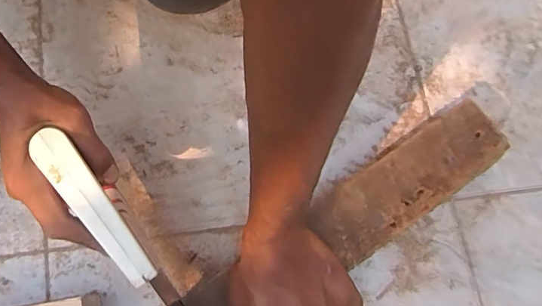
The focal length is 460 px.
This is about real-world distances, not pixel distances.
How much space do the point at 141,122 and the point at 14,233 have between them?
0.167 metres

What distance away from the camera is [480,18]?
550mm

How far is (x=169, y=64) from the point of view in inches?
19.16

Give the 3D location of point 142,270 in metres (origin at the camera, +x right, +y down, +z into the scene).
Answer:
(-0.087, 0.078, 0.298)

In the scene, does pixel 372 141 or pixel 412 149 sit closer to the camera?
pixel 412 149

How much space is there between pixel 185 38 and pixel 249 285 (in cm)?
28.0

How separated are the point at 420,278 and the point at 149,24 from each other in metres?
0.380

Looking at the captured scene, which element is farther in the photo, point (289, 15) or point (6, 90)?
point (6, 90)

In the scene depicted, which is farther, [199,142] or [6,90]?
[199,142]

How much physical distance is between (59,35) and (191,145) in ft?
0.644

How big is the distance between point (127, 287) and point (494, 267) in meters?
0.349

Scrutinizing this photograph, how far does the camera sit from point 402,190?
432 mm

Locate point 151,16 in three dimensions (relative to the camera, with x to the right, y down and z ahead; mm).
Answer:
(-136, -154, 499)

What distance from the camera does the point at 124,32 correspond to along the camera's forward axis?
0.489 metres

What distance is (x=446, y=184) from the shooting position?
1.427 feet

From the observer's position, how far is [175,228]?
44.2cm

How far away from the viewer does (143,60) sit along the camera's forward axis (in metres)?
0.484

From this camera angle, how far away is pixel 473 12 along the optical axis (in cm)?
55.1

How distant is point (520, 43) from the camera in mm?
547

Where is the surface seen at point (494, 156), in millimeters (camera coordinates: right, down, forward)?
(197, 2, 451)

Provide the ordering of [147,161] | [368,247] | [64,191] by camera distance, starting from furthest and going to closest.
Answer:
[147,161] > [368,247] > [64,191]

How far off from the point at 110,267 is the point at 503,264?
0.374 m

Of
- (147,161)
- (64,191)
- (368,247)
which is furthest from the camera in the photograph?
(147,161)
